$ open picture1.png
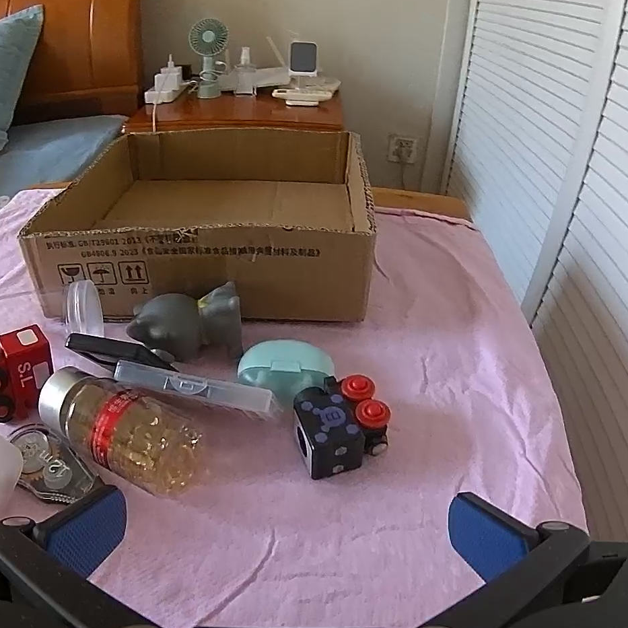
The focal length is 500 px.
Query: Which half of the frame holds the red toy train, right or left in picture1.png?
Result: left
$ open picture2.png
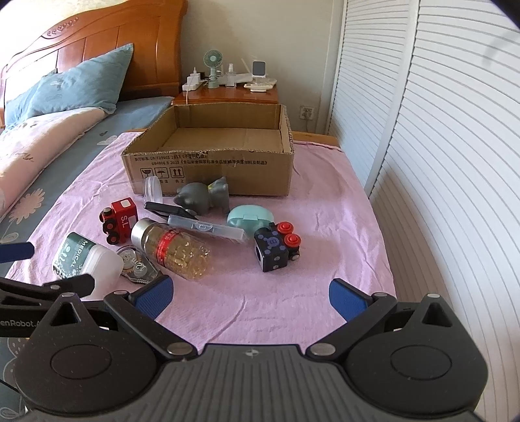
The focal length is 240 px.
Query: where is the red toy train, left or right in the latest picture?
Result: left
